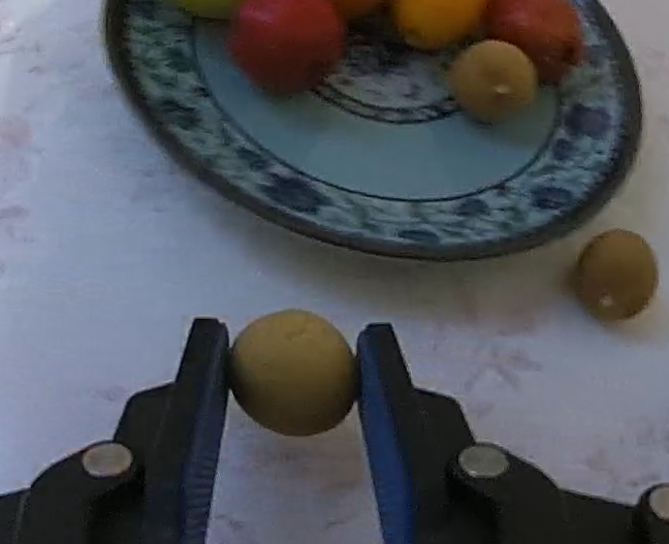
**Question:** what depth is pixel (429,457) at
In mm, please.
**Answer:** That's 87 millimetres.

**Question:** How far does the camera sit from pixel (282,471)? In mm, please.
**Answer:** I'd say 136 millimetres.

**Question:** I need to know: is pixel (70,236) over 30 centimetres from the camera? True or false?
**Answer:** false

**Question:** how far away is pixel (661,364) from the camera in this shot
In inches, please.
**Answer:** 6.5 inches, roughly.

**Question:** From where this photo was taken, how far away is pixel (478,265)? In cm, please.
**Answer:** 16.9 centimetres.

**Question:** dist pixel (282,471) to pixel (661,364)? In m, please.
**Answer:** Around 0.110 metres, point to point.

